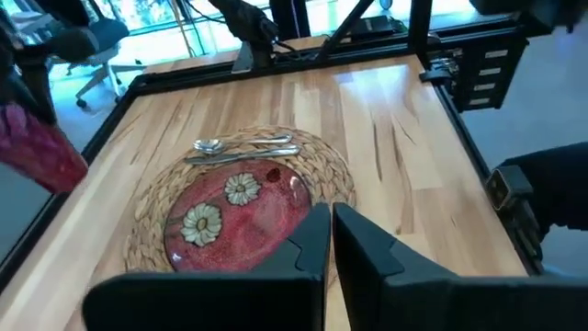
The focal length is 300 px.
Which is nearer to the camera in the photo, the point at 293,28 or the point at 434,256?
the point at 434,256

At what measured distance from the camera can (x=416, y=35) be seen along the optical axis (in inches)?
25.86

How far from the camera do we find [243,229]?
43.7 cm

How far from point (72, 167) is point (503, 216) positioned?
2.056 ft

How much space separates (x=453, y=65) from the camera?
68.5 cm

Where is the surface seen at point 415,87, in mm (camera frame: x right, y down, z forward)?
(254, -172, 633)

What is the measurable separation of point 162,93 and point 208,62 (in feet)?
0.55

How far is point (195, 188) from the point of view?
1.617 ft

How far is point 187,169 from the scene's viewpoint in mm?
561

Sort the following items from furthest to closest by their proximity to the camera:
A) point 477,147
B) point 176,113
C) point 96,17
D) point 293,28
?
point 96,17 > point 293,28 > point 176,113 > point 477,147

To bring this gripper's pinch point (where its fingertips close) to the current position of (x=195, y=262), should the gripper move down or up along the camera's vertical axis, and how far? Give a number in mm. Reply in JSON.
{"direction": "down", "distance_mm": 110}

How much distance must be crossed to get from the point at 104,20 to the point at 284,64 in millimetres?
2575

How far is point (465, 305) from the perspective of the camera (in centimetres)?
3.5

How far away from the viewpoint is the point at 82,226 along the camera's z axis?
518mm

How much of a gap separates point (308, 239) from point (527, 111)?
5.890 ft

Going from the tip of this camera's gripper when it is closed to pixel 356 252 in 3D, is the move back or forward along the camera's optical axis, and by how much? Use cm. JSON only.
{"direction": "back", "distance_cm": 4.0}

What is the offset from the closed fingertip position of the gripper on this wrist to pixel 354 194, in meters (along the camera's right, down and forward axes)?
(0.081, 0.022, 0.361)

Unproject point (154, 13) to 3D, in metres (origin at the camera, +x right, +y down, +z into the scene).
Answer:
(-1.532, -1.673, 3.185)

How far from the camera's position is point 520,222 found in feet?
1.20

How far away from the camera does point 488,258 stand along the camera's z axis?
37.0 centimetres

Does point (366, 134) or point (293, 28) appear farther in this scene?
point (293, 28)

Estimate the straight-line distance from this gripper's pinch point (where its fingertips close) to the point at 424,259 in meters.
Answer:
0.05

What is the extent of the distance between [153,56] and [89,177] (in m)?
2.74

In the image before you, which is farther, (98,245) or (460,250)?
(98,245)

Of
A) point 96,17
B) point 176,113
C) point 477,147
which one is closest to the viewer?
point 477,147

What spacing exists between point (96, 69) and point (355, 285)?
3.65m

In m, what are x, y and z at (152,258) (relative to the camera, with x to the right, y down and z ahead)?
(-0.216, 0.136, 0.444)
